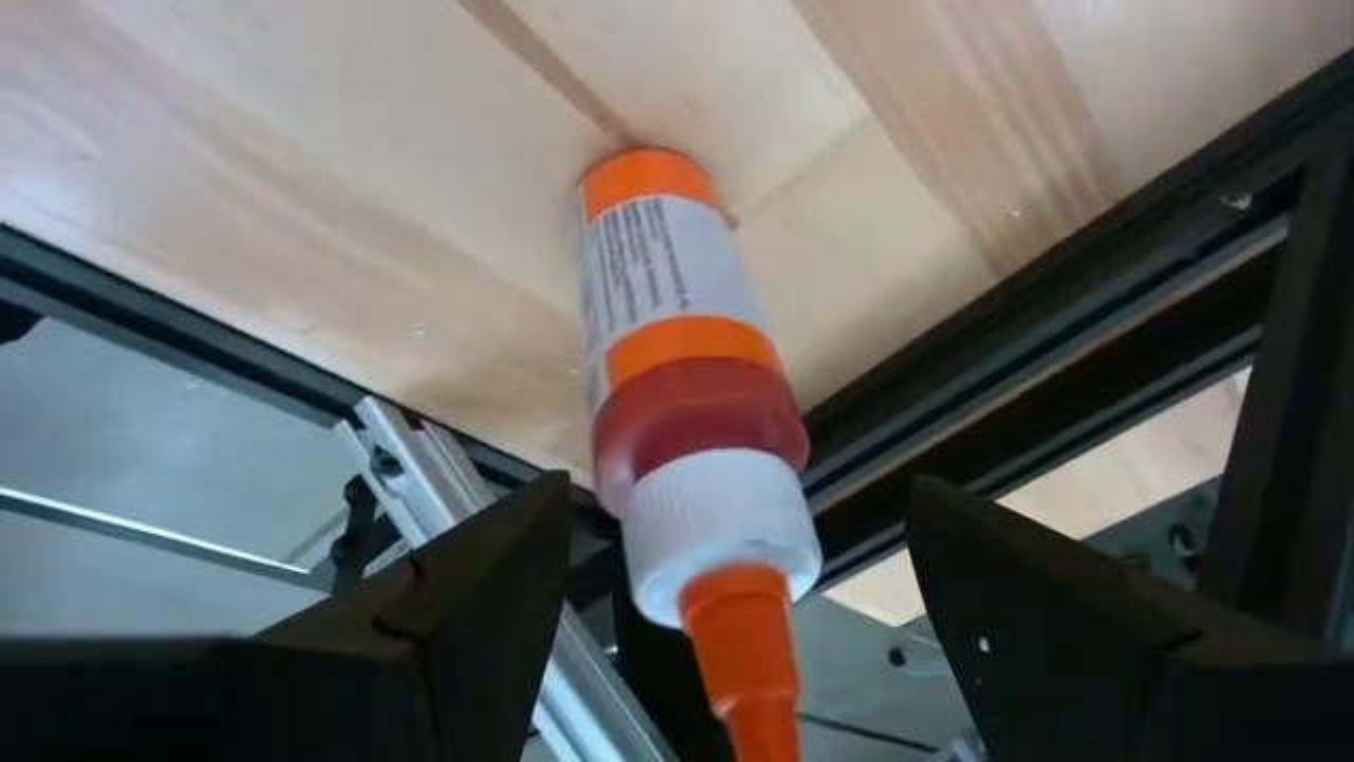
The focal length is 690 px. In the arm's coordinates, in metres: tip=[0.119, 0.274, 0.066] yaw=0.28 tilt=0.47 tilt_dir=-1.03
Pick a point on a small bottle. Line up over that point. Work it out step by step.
Small bottle: pixel (699, 426)
Going straight down, the gripper lands at: (744, 501)
Gap right in the image ≈ -0.007 m
Gap up in the image ≈ 0.013 m
Image right, in the arm's axes = (cos(yaw), sin(yaw)) = (cos(0.28), sin(0.28)) = (0.961, 0.276)
Image up, in the arm's axes = (-sin(yaw), cos(yaw)) = (-0.276, 0.961)
Move = gap right * image right + gap up * image up = -0.007 * (0.961, 0.276) + 0.013 * (-0.276, 0.961) = (-0.010, 0.011) m
Goal = tip + move = (0.119, 0.274) + (-0.010, 0.011) = (0.109, 0.285) m
Distance to move = sqrt((-0.010)^2 + 0.011^2) = 0.015 m
Lined up before the move (within 0.02 m)? 0.015 < 0.02, so yes
